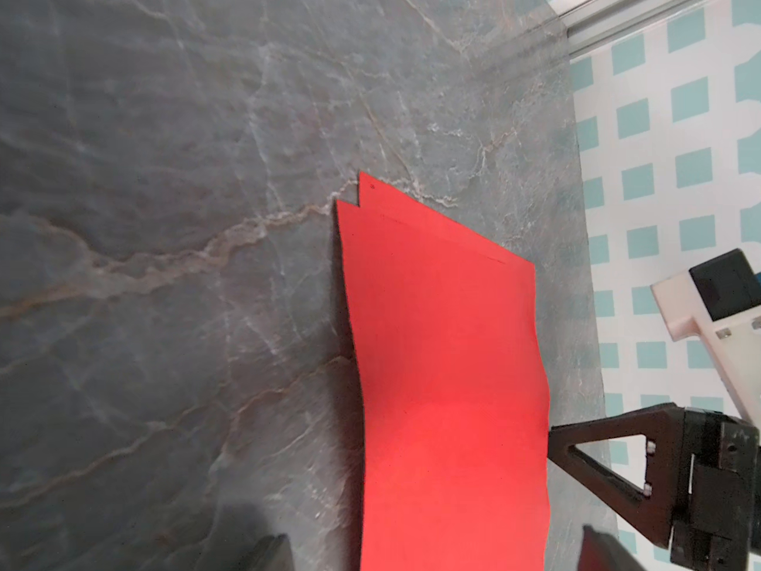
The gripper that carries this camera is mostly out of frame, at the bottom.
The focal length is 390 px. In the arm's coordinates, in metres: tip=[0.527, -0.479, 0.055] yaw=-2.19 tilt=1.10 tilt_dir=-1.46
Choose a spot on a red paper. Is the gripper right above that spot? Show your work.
Red paper: at (440, 292)
Spot straight below the gripper: (335, 538)
Error right in the image ≈ 0.048 m
Error up in the image ≈ 0.079 m
Image right, in the arm's axes = (cos(yaw), sin(yaw)) = (cos(-2.19), sin(-2.19)) = (-0.580, -0.814)
Image up, in the arm's axes = (-sin(yaw), cos(yaw)) = (0.814, -0.580)
Move = error right × image right + error up × image up = 0.048 × (-0.580, -0.814) + 0.079 × (0.814, -0.580) = (0.036, -0.085) m
Target = tip + move = (0.527, -0.479) + (0.036, -0.085) = (0.563, -0.564) m
Length of the move = √(0.036² + (-0.085)²) = 0.092 m
Lined up (within 0.02 m)? 0.092 ≥ 0.02, so no
